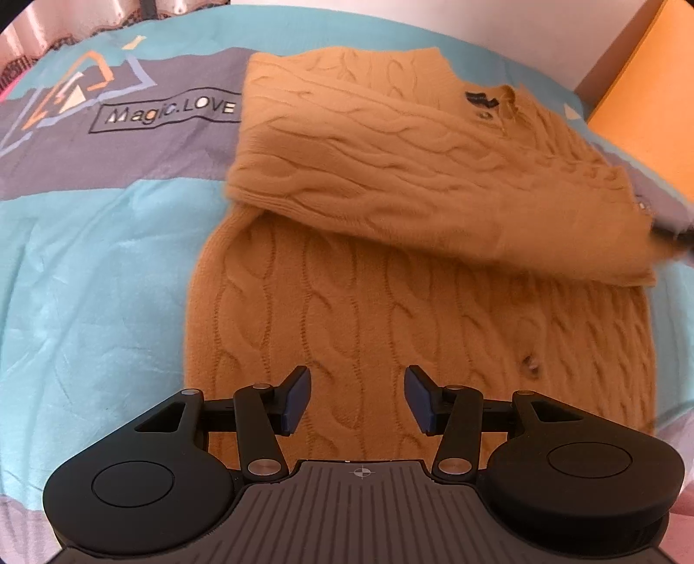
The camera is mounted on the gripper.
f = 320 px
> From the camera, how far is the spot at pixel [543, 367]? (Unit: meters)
0.227 meters
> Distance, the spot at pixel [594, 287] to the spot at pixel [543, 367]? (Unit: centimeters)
13.2 centimeters
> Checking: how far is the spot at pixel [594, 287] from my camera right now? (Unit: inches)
11.1 inches
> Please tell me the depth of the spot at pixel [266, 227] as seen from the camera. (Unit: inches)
8.2 inches
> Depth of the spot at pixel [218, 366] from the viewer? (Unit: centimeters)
17.3 centimeters
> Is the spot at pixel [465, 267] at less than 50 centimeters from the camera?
Yes
